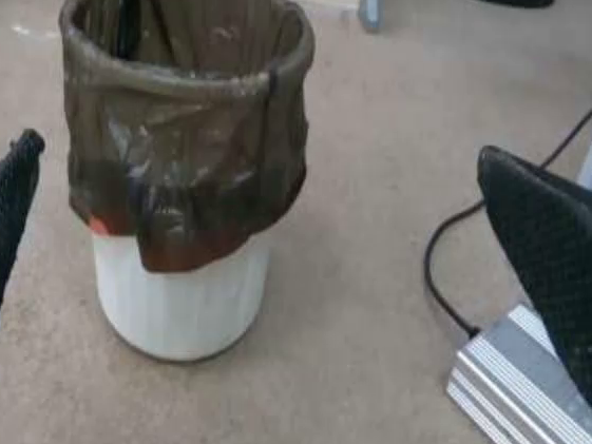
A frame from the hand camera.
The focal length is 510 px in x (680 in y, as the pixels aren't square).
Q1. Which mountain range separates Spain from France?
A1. The Pyrenees separate Spain from France.

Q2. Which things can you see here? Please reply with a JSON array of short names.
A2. ["white bin", "dark plastic bag", "silver metal box", "black cable", "black gripper fingers", "beige floor"]

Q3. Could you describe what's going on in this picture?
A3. A white bin lined with a dark, see-through plastic bag stands on a beige floor. To the right is a ridged silver metal box with a black cable attached. Black gripper fingers reach in from the left and right edges.

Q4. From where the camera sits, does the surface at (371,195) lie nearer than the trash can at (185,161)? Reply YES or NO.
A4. NO.

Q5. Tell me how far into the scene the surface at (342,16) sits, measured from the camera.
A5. The distance between the camera and the surface at (342,16) comes out to 139.9 cm.

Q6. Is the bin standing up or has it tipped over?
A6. Standing upright

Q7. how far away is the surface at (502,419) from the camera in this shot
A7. The distance between the lens and the surface at (502,419) is 51.8 cm.

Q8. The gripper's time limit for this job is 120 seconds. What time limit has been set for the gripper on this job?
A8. The time limit is 120 seconds.

